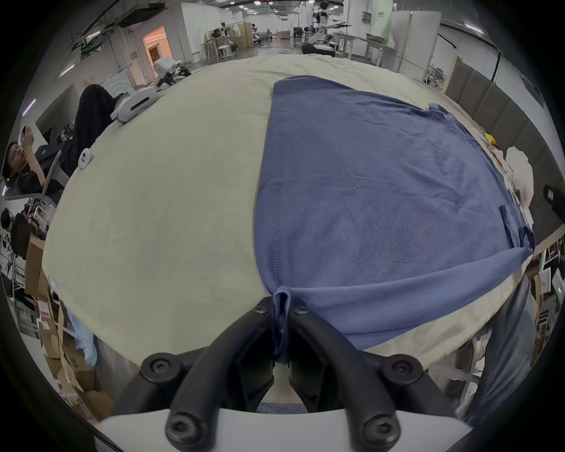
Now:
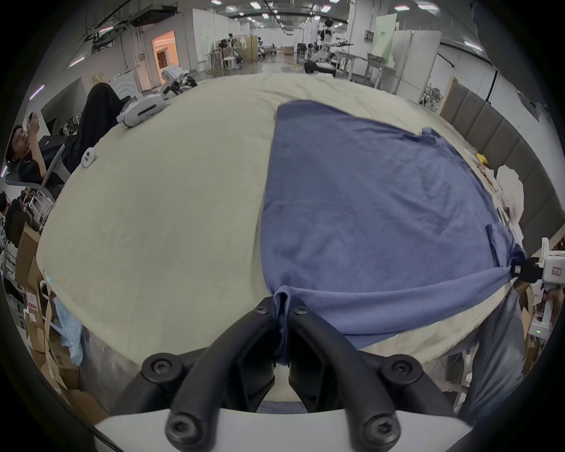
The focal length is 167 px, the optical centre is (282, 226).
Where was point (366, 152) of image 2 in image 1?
[372, 124]
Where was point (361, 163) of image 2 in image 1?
[368, 136]
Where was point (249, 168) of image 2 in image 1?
[244, 146]
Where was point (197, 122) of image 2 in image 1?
[191, 108]
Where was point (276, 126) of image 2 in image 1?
[273, 103]
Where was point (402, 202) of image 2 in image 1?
[415, 176]
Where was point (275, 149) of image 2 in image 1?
[272, 125]
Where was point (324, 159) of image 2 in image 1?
[326, 132]
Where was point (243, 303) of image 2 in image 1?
[239, 295]
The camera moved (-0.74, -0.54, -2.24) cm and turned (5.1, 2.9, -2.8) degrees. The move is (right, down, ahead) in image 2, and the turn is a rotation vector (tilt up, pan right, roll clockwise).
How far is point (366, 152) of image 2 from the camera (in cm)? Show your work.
In image 1: (372, 124)
Lens distortion: too large to triangulate
Estimated depth: about 25.6 cm
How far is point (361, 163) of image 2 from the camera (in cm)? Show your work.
In image 1: (368, 136)
Lens distortion: too large to triangulate
Estimated depth: about 23.7 cm
